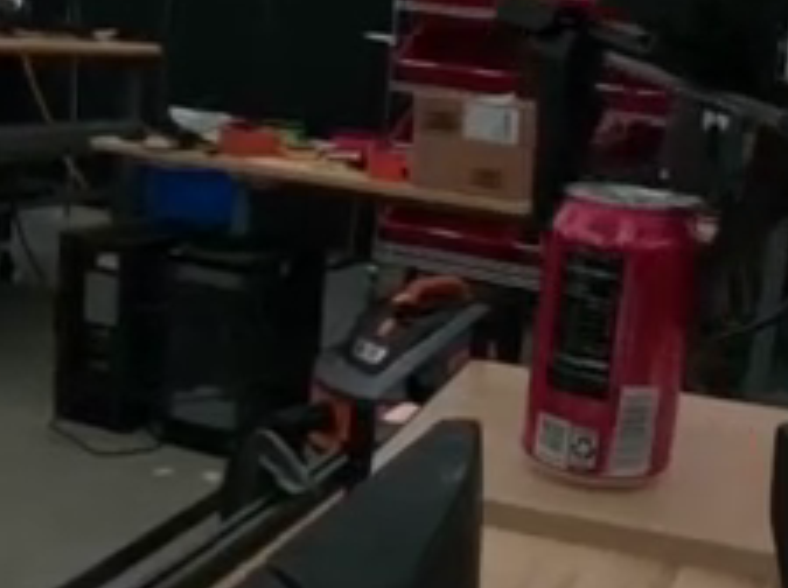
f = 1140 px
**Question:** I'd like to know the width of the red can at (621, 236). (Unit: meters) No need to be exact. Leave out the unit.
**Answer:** 0.06

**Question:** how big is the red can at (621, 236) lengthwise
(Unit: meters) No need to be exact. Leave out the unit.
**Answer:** 0.13

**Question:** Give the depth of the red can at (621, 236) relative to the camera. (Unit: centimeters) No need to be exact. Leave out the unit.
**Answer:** 46

